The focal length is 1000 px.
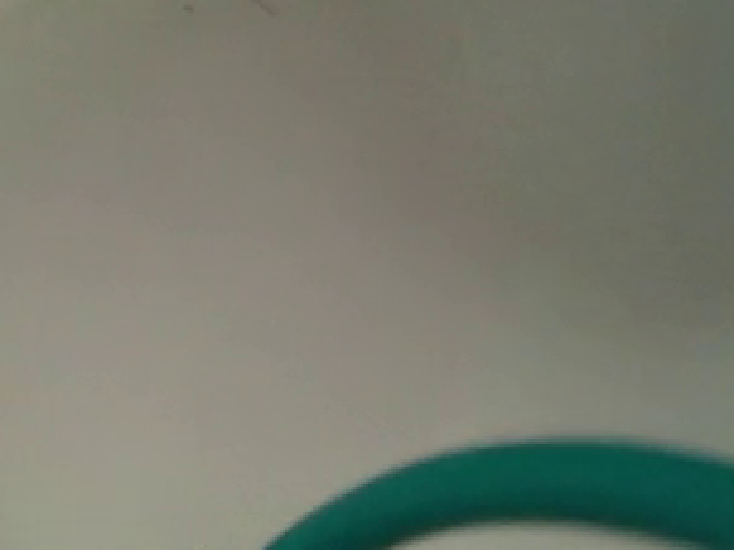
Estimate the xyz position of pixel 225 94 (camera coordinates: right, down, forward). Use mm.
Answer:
(-20, -26, 141)

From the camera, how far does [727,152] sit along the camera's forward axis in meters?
0.12

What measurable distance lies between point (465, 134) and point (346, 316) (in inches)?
1.14

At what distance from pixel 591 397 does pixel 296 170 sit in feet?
0.16

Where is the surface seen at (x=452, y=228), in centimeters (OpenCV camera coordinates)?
(1.0, -0.6, 13.1)

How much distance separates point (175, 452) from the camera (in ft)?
0.49

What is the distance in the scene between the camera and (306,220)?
13.8 cm

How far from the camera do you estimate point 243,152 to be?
0.463ft

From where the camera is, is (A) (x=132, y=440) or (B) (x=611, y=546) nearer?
(B) (x=611, y=546)

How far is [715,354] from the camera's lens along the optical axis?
121 mm

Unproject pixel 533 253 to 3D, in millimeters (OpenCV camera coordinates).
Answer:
(20, -3, 127)

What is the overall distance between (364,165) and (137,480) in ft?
0.20

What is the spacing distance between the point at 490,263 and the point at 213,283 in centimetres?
4.1

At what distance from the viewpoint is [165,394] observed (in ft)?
0.49

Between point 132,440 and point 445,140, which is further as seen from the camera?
point 132,440

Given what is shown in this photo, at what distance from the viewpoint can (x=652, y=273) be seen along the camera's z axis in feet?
0.40

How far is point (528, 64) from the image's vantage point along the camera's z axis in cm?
12.5

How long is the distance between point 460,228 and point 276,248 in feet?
0.09

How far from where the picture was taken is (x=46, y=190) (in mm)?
154

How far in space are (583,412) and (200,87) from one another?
68 millimetres

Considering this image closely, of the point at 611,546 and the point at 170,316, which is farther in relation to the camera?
the point at 170,316
